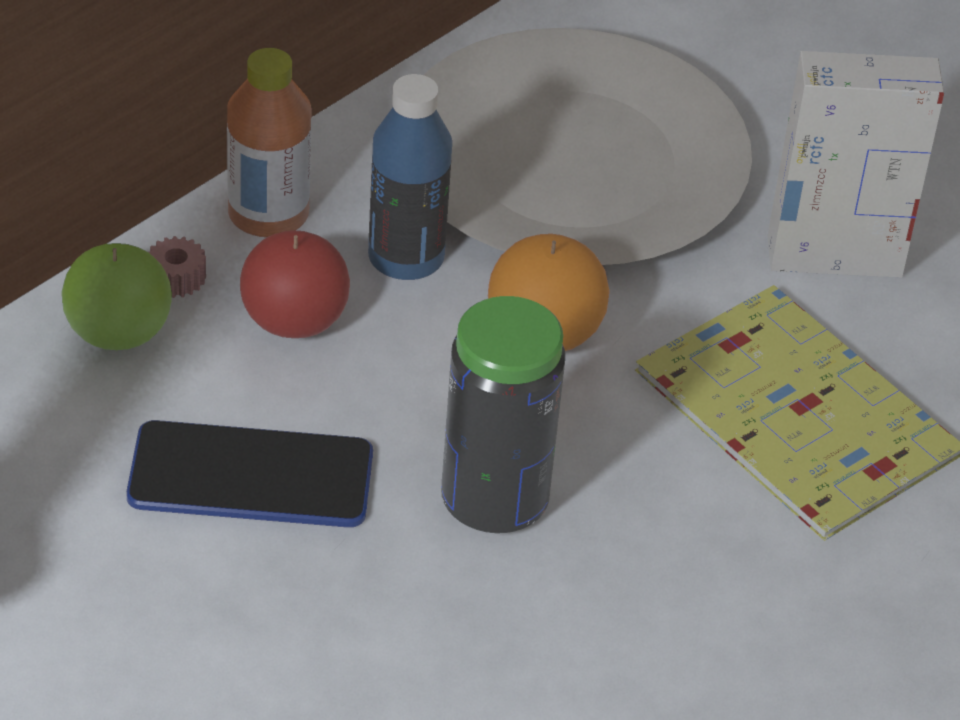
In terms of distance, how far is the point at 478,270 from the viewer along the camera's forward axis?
200.0 centimetres

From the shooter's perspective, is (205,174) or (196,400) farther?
(205,174)

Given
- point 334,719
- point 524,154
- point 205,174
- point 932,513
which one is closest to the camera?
point 334,719

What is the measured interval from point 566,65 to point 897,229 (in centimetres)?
30.4

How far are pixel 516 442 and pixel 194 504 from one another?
21.7 cm

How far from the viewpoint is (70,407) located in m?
1.887

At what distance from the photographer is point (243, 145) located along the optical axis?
6.416 ft

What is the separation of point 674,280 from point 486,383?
1.014ft

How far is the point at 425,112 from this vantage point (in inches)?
74.68

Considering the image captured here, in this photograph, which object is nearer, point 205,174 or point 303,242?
point 303,242

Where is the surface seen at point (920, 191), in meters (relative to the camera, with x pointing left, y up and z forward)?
(-0.302, 0.115, 1.961)

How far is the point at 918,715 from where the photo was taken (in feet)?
5.742

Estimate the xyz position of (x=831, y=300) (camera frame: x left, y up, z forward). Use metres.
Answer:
(-0.246, 0.042, 2.000)

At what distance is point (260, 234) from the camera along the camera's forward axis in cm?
200.9

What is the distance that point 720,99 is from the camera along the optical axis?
6.940 ft

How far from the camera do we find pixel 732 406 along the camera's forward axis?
75.20 inches

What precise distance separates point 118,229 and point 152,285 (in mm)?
755

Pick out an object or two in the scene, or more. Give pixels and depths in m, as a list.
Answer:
- bottle (410, 183): 1.924 m
- jar (502, 414): 1.745 m
